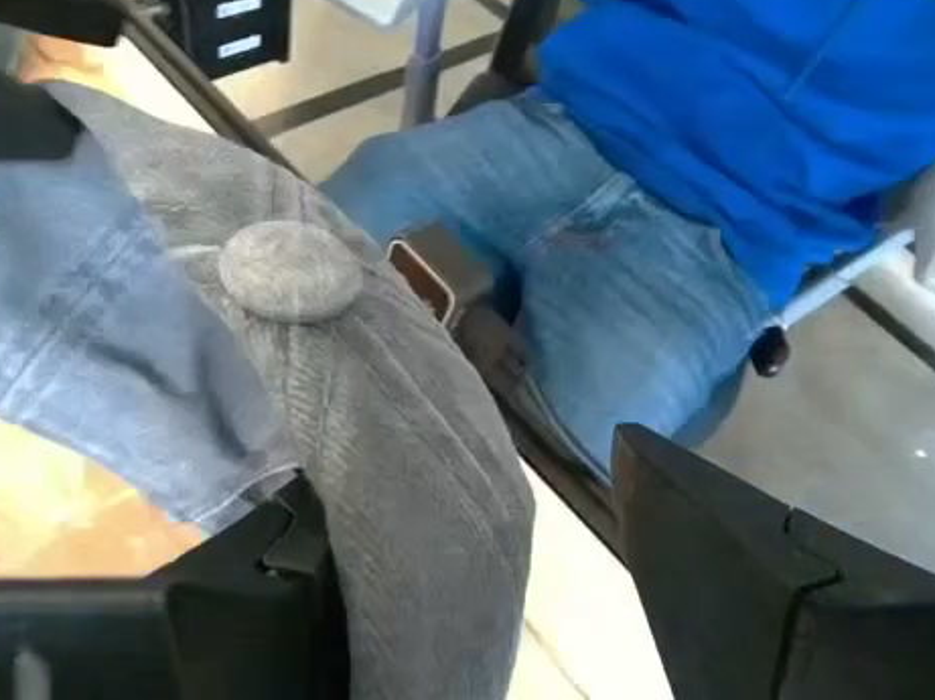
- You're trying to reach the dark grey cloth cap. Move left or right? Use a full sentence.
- For alignment with the dark grey cloth cap, the direction of travel is left.
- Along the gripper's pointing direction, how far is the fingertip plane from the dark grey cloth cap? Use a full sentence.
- The along-axis distance from the fingertips to the dark grey cloth cap works out to 2.8 cm.
